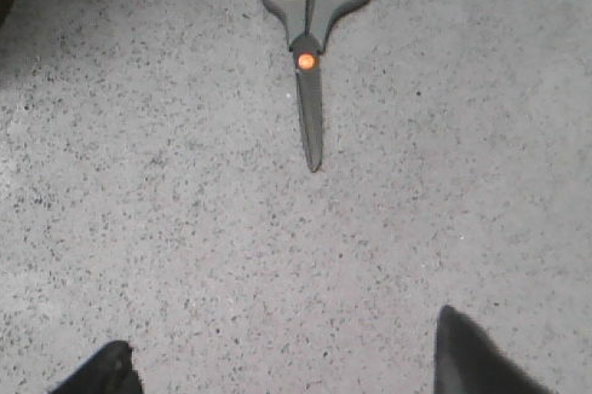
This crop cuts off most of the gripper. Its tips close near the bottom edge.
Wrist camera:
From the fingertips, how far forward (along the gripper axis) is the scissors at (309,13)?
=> 324mm.
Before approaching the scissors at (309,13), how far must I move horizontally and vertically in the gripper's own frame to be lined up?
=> Shift 14mm to the right and 58mm up.
